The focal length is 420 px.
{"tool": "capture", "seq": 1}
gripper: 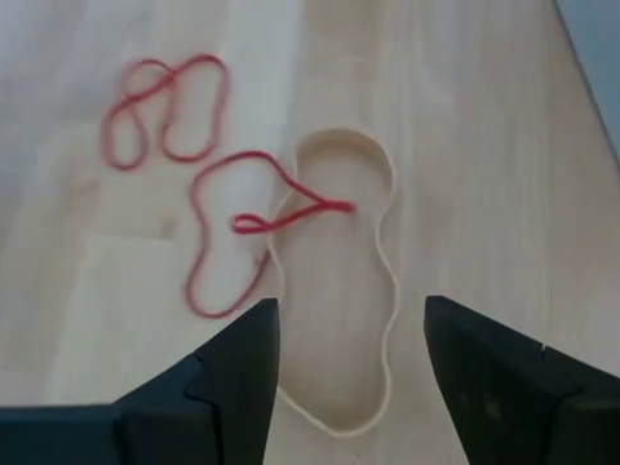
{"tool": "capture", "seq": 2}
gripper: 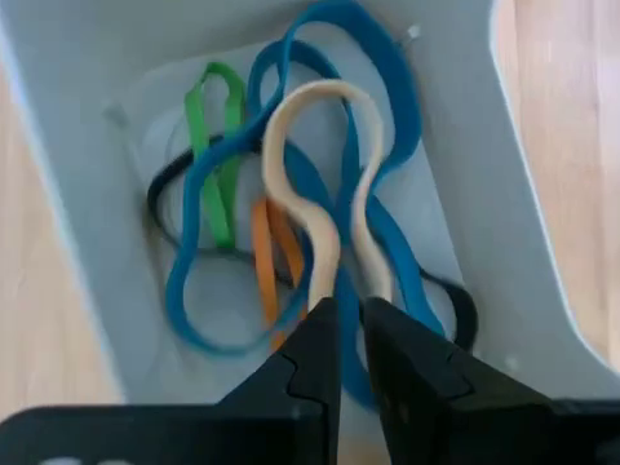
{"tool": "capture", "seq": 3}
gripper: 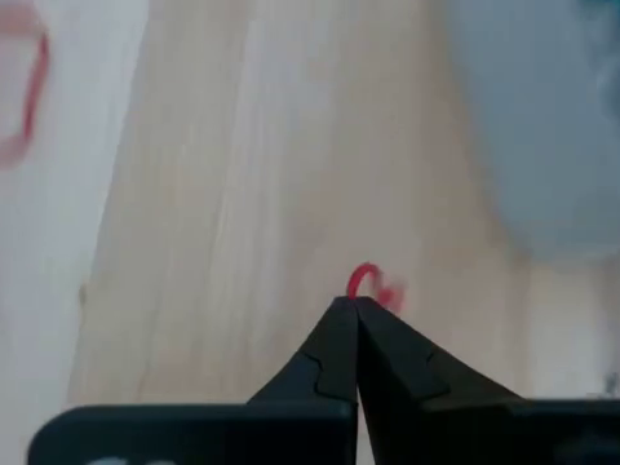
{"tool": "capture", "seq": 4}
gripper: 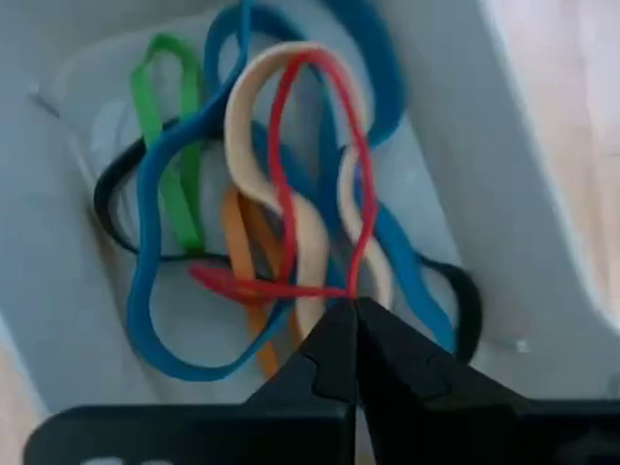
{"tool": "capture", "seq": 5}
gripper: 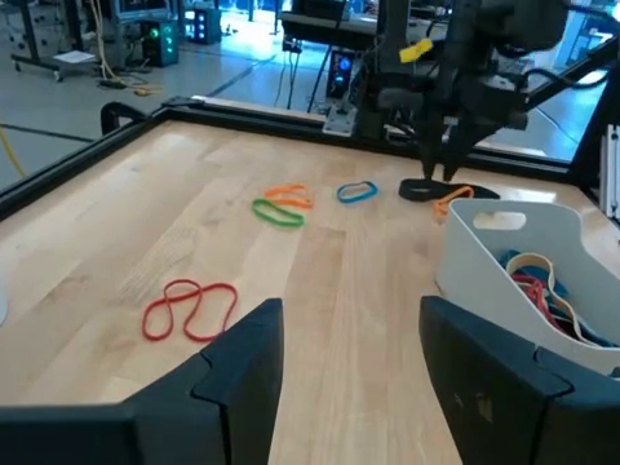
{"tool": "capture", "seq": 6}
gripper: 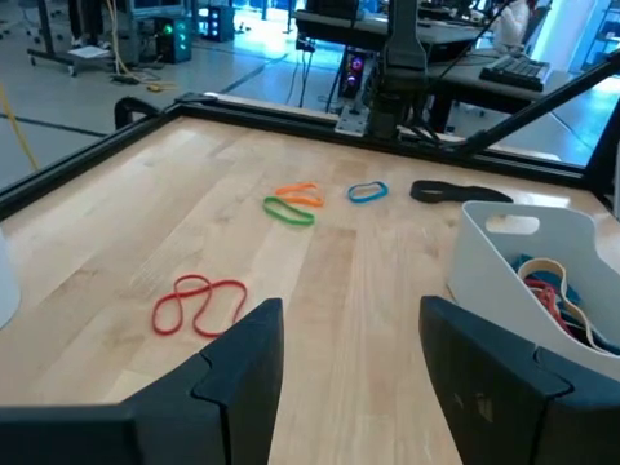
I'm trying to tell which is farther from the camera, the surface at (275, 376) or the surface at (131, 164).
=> surface at (131, 164)
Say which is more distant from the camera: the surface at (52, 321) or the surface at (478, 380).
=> surface at (52, 321)
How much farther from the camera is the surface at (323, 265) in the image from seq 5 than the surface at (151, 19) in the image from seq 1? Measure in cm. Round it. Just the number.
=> 16
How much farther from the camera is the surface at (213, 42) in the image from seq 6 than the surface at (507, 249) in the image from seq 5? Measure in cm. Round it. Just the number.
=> 479
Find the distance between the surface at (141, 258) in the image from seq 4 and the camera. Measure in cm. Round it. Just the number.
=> 13
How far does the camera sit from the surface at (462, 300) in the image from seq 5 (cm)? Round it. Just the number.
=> 36
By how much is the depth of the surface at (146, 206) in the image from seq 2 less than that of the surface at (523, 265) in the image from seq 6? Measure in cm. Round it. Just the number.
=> 22
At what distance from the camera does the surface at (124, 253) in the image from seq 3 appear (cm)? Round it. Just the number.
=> 17
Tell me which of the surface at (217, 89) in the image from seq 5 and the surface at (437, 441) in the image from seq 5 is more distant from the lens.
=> surface at (217, 89) in the image from seq 5
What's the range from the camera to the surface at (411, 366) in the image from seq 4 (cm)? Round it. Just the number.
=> 7
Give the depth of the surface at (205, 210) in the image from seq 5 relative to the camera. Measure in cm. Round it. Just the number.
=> 48
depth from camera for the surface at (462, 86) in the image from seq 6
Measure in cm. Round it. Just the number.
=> 107
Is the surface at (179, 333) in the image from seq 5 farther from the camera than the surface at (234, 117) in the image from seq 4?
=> Yes
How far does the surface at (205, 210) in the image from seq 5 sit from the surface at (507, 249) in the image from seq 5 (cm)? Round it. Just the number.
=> 33
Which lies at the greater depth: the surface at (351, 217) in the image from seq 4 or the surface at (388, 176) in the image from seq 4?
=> surface at (388, 176) in the image from seq 4
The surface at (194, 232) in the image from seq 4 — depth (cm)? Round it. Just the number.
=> 14
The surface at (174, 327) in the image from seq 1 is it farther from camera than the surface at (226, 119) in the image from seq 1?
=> No
